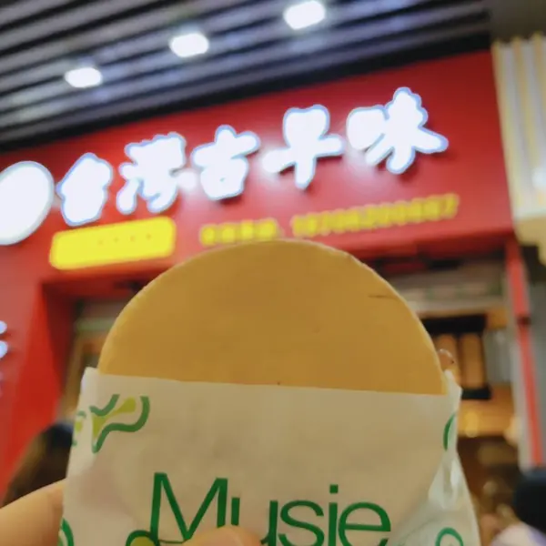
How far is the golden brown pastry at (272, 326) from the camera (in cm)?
14.2
